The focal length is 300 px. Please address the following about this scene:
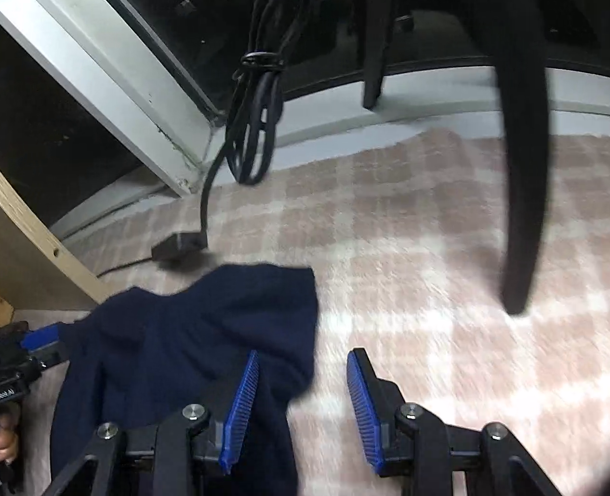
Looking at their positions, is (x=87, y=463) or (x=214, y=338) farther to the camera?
(x=214, y=338)

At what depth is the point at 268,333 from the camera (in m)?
0.134

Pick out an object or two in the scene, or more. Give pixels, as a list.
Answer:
- blanket (445, 294)
- tripod leg (520, 150)

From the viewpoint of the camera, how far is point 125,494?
0.133ft

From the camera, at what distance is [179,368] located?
14.2 centimetres

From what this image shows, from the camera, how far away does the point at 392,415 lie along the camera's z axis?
68 millimetres

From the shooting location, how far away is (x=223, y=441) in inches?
2.30

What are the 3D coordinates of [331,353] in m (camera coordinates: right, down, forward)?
(0.012, 0.049, 0.132)

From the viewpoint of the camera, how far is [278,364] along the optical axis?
0.419 feet

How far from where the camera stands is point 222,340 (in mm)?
144

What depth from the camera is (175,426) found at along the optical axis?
60 mm

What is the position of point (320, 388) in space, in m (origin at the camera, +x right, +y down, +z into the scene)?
(0.007, 0.064, 0.125)

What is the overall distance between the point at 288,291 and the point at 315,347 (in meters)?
0.031

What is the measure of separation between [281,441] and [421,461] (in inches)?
3.19

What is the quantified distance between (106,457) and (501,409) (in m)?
0.140

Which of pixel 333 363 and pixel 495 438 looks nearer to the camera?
pixel 495 438

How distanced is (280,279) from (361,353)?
5.7cm

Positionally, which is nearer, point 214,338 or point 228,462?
point 228,462
